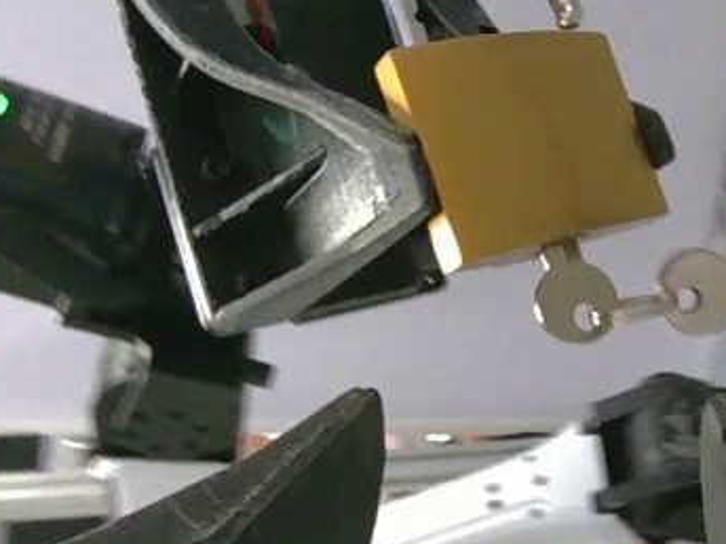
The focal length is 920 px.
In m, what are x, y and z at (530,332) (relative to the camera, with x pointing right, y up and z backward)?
(0.150, -0.054, -0.810)

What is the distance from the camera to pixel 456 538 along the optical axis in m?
0.513

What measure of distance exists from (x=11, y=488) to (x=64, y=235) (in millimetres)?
638

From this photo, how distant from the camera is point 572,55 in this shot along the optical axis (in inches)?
7.49

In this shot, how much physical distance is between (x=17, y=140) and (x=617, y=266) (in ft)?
1.845

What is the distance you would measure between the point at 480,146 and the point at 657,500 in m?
0.340

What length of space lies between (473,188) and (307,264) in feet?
0.154

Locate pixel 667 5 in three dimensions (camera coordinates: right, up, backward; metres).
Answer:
(0.220, 0.196, -0.640)

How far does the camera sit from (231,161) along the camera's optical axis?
0.792 feet

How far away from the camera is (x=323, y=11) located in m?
0.276

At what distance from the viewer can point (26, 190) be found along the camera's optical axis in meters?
0.315

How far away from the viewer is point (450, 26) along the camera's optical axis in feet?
0.867

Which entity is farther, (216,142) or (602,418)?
(602,418)

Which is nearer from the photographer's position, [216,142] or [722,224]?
[216,142]

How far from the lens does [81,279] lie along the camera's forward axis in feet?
1.117

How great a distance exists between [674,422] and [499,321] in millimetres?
347

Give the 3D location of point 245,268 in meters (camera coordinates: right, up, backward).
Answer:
(-0.027, 0.001, -0.237)

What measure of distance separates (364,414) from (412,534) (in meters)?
0.409

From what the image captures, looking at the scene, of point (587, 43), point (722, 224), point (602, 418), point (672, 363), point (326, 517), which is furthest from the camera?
point (672, 363)

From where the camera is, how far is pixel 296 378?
866 millimetres

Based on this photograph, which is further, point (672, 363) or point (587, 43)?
point (672, 363)

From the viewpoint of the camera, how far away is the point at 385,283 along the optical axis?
10.09 inches

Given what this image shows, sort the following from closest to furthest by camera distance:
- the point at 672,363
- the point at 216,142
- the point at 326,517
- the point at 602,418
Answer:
the point at 326,517 → the point at 216,142 → the point at 602,418 → the point at 672,363
